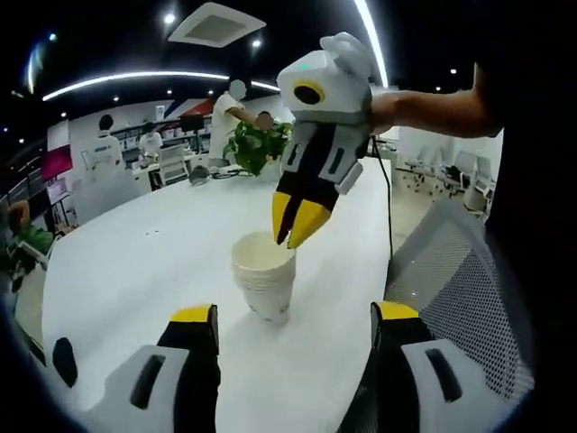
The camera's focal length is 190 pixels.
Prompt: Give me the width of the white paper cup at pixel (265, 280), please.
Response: 6.5 cm

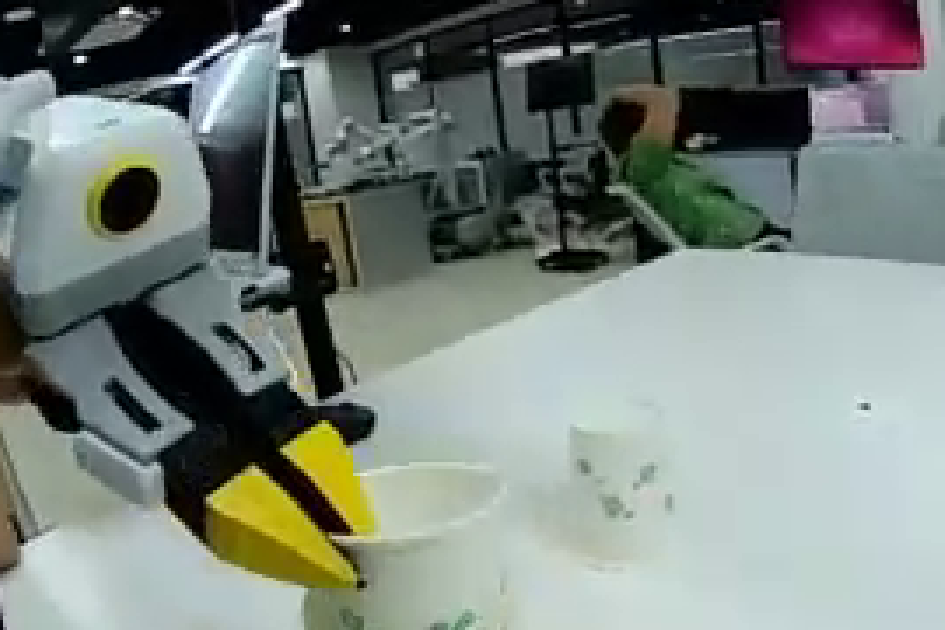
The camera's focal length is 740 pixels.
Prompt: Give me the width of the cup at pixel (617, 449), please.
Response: 5.6 cm

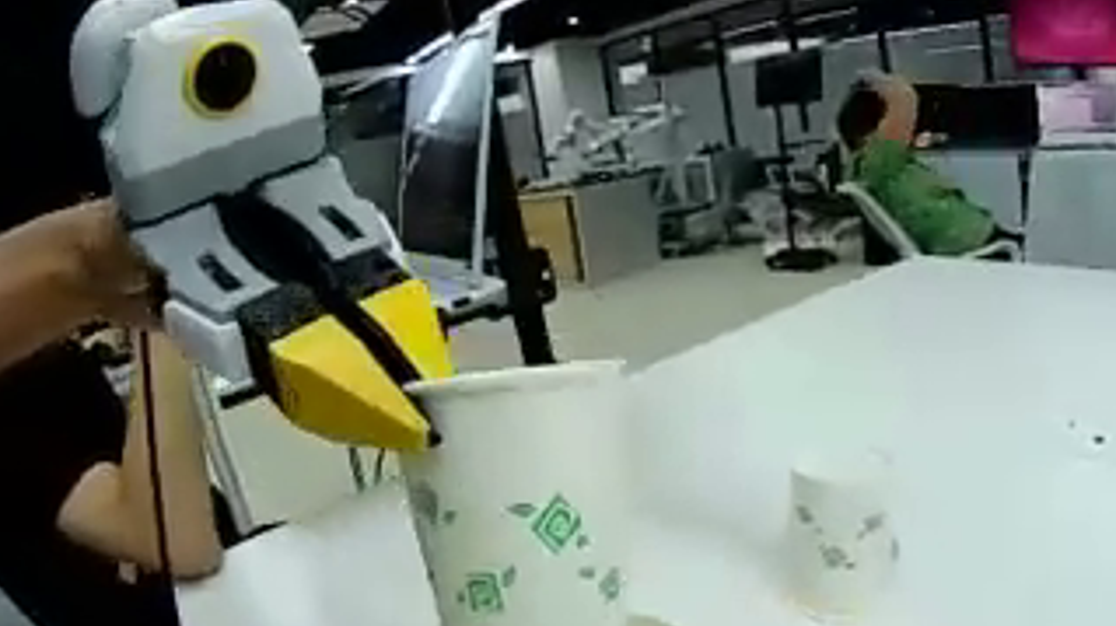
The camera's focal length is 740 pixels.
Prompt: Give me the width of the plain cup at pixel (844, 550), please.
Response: 5.7 cm

